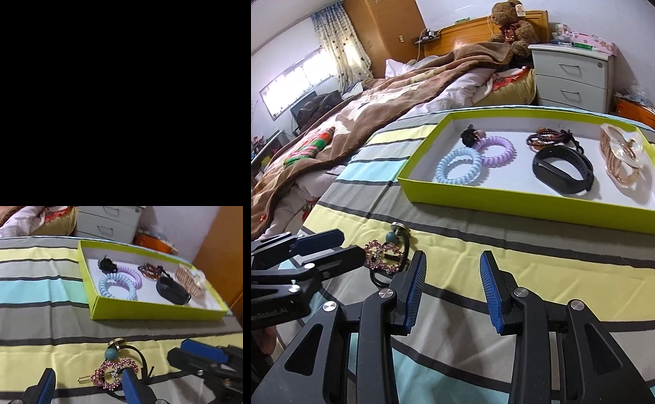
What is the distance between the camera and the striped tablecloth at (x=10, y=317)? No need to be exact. The range from the camera to the striped tablecloth at (x=10, y=317) is 0.14 metres.
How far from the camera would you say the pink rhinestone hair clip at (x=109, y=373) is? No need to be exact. The camera sees the pink rhinestone hair clip at (x=109, y=373) at a depth of 0.14 metres.
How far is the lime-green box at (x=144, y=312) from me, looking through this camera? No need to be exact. Measured from the camera, the lime-green box at (x=144, y=312) is 0.20 metres away.
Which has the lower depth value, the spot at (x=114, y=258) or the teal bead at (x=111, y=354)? Between the spot at (x=114, y=258) and the teal bead at (x=111, y=354), the one that comes first in depth is the teal bead at (x=111, y=354).
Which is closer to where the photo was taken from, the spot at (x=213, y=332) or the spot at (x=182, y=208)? Out of the spot at (x=213, y=332) and the spot at (x=182, y=208), closest to the camera is the spot at (x=213, y=332).
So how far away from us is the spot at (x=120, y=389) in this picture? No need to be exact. The spot at (x=120, y=389) lies at roughly 0.14 metres from the camera.
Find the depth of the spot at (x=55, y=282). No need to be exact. Judging by eye, the spot at (x=55, y=282) is 0.21 metres from the camera.
